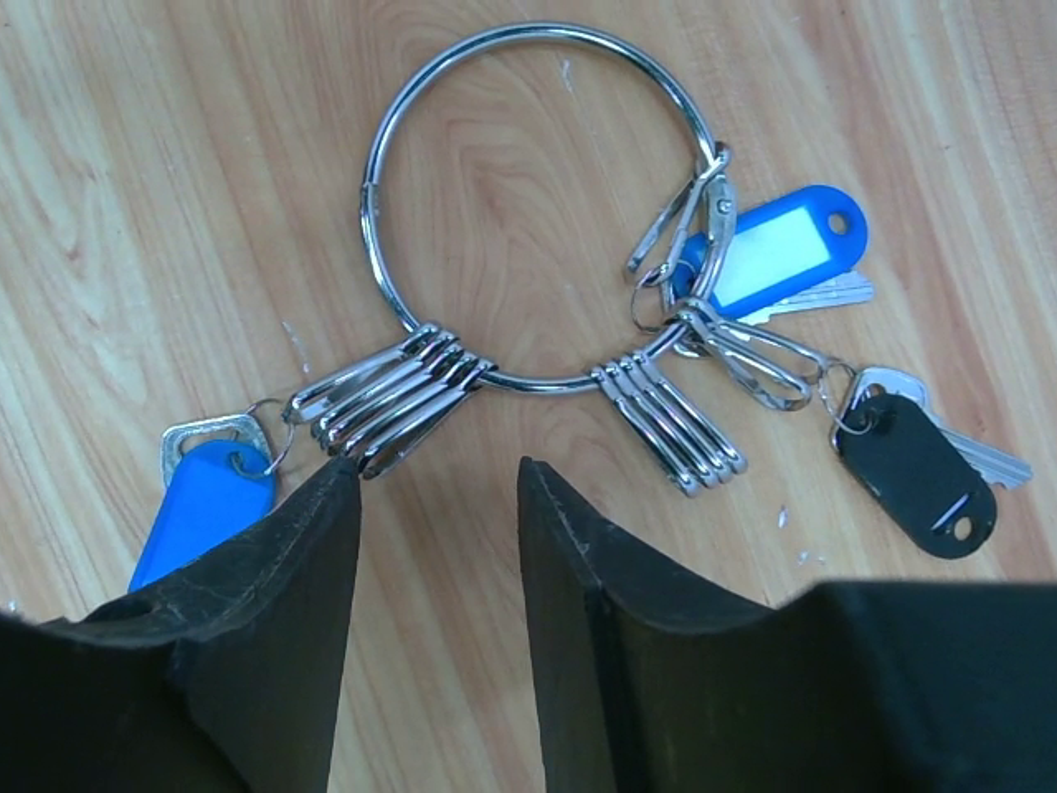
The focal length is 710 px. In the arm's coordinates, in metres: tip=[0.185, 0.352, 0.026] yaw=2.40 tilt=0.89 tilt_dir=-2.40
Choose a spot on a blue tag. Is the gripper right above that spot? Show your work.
Blue tag: pixel (800, 235)
Going straight down, the gripper lands at: (409, 471)
Gap right in the image ~ 0.092 m
Gap up in the image ~ 0.054 m
Image right, in the arm's axes = (cos(yaw), sin(yaw)) = (cos(2.40), sin(2.40)) = (-0.737, 0.675)
Image up, in the arm's axes = (-sin(yaw), cos(yaw)) = (-0.675, -0.737)
Move = gap right * image right + gap up * image up = 0.092 * (-0.737, 0.675) + 0.054 * (-0.675, -0.737) = (-0.104, 0.022) m
New position = tip + move = (0.185, 0.352) + (-0.104, 0.022) = (0.081, 0.374) m
Length of the move = sqrt((-0.104)**2 + 0.022**2) = 0.106 m
Lined up (within 0.02 m)? 0.106 >= 0.02, so no
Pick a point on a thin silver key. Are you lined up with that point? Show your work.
Thin silver key: pixel (1004, 470)
Going straight down, the gripper lands at: (409, 471)
Gap right in the image ~ 0.148 m
Gap up in the image ~ -0.003 m
Image right, in the arm's axes = (cos(yaw), sin(yaw)) = (cos(2.40), sin(2.40)) = (-0.737, 0.675)
Image up, in the arm's axes = (-sin(yaw), cos(yaw)) = (-0.675, -0.737)
Move = gap right * image right + gap up * image up = 0.148 * (-0.737, 0.675) + (-0.003) * (-0.675, -0.737) = (-0.107, 0.102) m
New position = tip + move = (0.185, 0.352) + (-0.107, 0.102) = (0.078, 0.454) m
Length of the move = sqrt((-0.107)**2 + 0.102**2) = 0.148 m
Lined up (within 0.02 m)? 0.148 >= 0.02, so no
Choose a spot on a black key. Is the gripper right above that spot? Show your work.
Black key: pixel (930, 491)
Going straight down, the gripper lands at: (409, 471)
Gap right in the image ~ 0.126 m
Gap up in the image ~ -0.007 m
Image right, in the arm's axes = (cos(yaw), sin(yaw)) = (cos(2.40), sin(2.40)) = (-0.737, 0.675)
Image up, in the arm's axes = (-sin(yaw), cos(yaw)) = (-0.675, -0.737)
Move = gap right * image right + gap up * image up = 0.126 * (-0.737, 0.675) + (-0.007) * (-0.675, -0.737) = (-0.088, 0.090) m
New position = tip + move = (0.185, 0.352) + (-0.088, 0.090) = (0.097, 0.442) m
Length of the move = sqrt((-0.088)**2 + 0.090**2) = 0.126 m
Lined up (within 0.02 m)? 0.126 >= 0.02, so no
